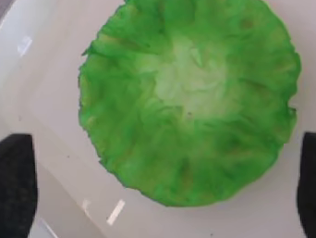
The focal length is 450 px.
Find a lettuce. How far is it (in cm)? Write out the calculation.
Pixel: (190, 89)
Edges: (97, 34), (282, 147)
Size in pixels = √((282 - 97)² + (147 - 34)²) = 217 px
Real size ≈ 11.7 cm
Distance from the camera = focal length · real size / size in pixels = 450 · 11.7 / 217 = 24.3 cm
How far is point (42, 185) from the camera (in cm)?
27.9
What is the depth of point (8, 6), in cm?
29.0
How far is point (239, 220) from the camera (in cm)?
23.4
